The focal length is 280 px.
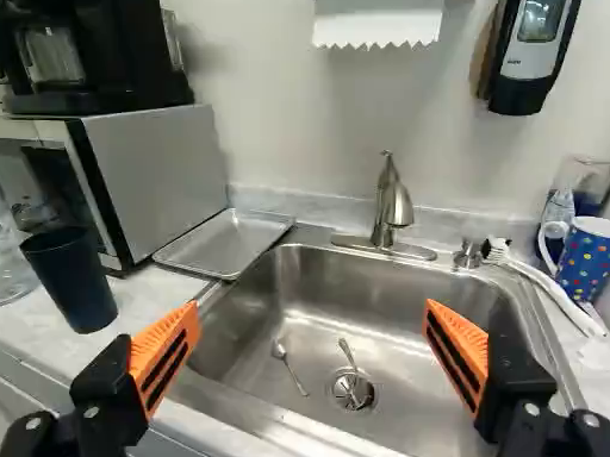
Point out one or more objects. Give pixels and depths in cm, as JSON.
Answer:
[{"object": "microwave", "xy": [160, 177], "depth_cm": 63.7}, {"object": "counter", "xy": [16, 330], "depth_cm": 48.0}]

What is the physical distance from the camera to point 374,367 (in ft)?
2.08

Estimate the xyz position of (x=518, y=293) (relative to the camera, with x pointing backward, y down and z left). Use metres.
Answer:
(-0.531, 0.127, -0.415)

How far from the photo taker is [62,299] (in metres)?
0.44

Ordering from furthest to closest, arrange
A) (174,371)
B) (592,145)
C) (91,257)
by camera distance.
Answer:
(592,145)
(91,257)
(174,371)

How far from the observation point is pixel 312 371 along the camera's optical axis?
630 millimetres

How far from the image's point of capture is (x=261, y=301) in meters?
0.69

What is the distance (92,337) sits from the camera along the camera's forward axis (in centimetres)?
46.3

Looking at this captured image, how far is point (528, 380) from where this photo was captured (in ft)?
0.34

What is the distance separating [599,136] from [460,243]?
330mm

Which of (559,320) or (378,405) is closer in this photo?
(559,320)

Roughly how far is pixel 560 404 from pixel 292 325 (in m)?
0.54

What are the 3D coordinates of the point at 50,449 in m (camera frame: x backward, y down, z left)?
(-0.094, 0.079, 0.091)

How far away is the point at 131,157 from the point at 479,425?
0.65 metres

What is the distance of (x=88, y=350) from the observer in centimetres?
44.1

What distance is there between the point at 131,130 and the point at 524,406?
67.3cm

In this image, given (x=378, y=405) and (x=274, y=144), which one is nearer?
(x=378, y=405)

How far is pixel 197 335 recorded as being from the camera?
18.0 centimetres
